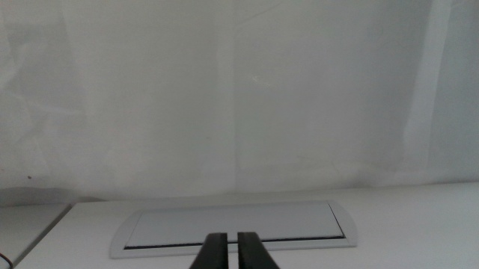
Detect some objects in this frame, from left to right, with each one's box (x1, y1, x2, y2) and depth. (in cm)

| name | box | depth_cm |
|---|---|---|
| translucent white plastic sheet | [0, 0, 479, 205] | 54.2 |
| grey cable flap panel | [110, 201, 356, 259] | 48.7 |

